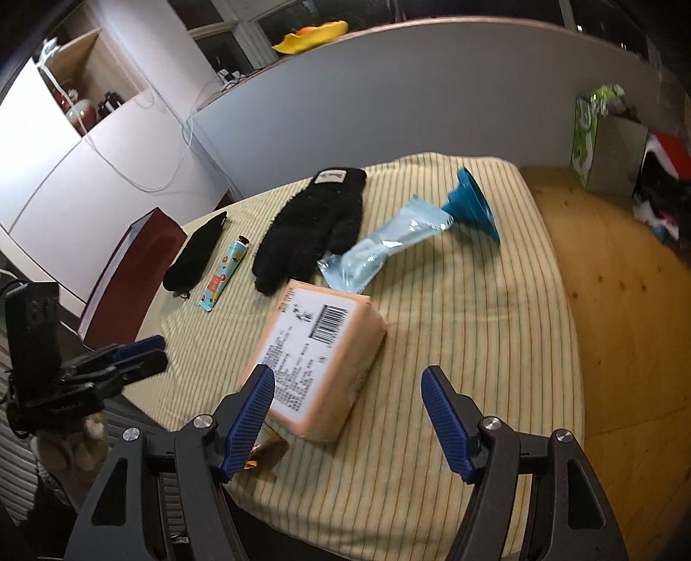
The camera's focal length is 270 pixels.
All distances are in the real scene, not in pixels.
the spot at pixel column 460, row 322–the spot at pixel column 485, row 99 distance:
61.6 cm
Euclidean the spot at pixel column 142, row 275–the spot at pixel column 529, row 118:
95.5 cm
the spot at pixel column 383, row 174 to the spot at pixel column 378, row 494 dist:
35.8 cm
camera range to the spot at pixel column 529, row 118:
44.1 cm
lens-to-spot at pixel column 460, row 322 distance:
19.7 cm
